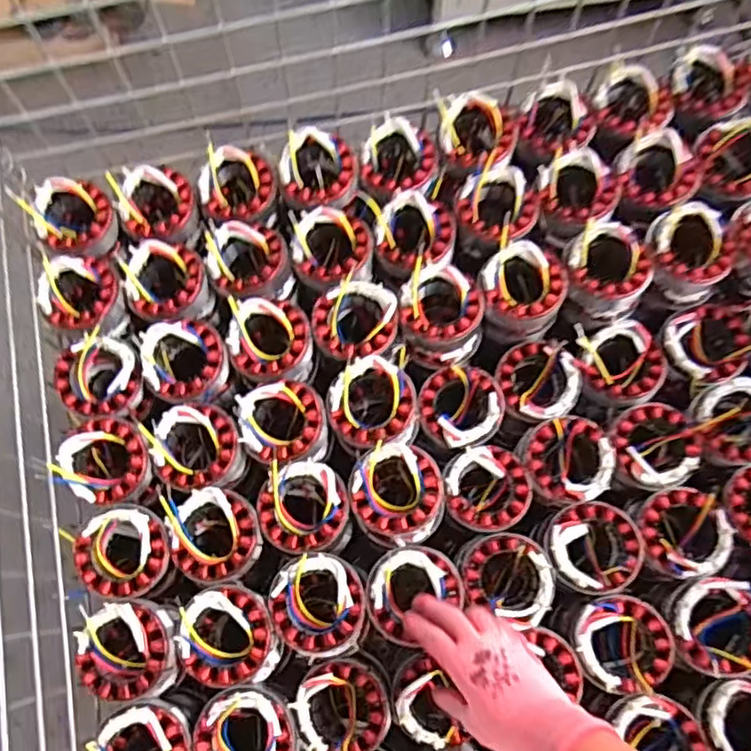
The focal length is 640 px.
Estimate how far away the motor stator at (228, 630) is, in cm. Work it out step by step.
Edge pixels: (176, 637), (278, 637)
True span ≈ 9.4 cm
Apparent span = 278 − 176 = 102 px
Depth = focal length × true span / apparent span = 640 × 9.4 / 102 = 59.0 cm
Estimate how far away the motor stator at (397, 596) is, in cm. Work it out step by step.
Edge pixels: (409, 545), (409, 646)
True span ≈ 9.2 cm
Apparent span = 646 − 545 = 101 px
Depth = focal length × true span / apparent span = 640 × 9.2 / 101 = 58.3 cm
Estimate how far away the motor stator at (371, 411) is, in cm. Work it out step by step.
Edge pixels: (371, 354), (370, 449)
True span ≈ 9.5 cm
Apparent span = √((371 − 370)² + (449 − 354)²) = 95 px
Depth = focal length × true span / apparent span = 640 × 9.5 / 95 = 64.0 cm
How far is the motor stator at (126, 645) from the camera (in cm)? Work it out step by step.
Edge pixels: (74, 655), (177, 655)
True span ≈ 9.4 cm
Apparent span = 177 − 74 = 103 px
Depth = focal length × true span / apparent span = 640 × 9.4 / 103 = 58.4 cm
